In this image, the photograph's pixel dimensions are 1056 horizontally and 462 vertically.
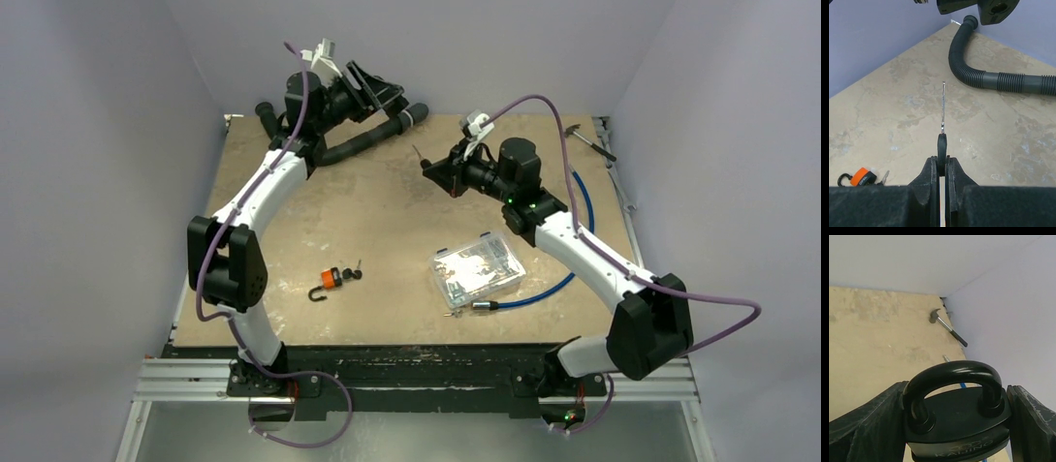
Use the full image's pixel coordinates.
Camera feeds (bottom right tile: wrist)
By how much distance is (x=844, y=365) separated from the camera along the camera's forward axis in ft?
1.641

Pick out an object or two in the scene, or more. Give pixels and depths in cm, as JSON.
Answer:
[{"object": "black padlock", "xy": [958, 425], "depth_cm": 11.3}]

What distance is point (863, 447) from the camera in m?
0.081

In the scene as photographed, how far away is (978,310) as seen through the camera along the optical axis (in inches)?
33.47

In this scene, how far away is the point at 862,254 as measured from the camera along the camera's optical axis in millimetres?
494

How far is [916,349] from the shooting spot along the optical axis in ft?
2.186

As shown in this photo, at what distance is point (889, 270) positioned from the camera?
588 millimetres

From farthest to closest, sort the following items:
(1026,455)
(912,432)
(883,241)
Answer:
1. (883,241)
2. (912,432)
3. (1026,455)

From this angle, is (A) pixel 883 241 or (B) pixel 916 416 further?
(A) pixel 883 241

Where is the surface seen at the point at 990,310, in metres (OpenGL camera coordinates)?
(0.155, 0.121, -0.826)

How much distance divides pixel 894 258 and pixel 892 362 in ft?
0.721

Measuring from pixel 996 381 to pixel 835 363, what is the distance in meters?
0.438

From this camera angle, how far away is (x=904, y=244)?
515 millimetres

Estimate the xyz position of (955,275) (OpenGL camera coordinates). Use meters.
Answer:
(0.041, 0.213, -0.753)

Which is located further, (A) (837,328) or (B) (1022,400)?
(A) (837,328)

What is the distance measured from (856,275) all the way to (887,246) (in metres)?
0.099

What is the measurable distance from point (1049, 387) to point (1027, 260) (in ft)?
1.252

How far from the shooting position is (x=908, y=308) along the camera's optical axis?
0.710 m
